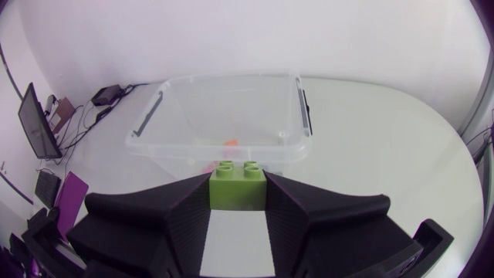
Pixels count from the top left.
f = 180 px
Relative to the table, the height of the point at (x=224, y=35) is 7in.
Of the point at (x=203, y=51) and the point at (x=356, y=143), the point at (x=203, y=51) is higher.
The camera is 13in above the table.
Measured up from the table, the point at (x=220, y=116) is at 3in.
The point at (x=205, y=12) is 10in above the table.
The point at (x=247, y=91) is 5in above the table.
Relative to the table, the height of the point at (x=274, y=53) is 3in.
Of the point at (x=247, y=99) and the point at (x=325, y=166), the point at (x=325, y=166) is lower.
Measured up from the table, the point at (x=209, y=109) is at 4in.
